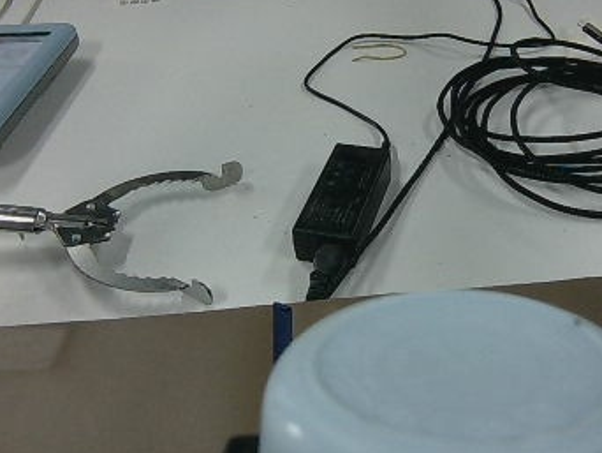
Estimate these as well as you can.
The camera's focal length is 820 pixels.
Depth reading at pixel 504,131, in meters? 0.672
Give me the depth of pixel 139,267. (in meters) 0.601
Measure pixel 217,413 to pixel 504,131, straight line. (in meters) 0.380
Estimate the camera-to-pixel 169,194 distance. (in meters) 0.661
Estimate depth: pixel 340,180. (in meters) 0.604
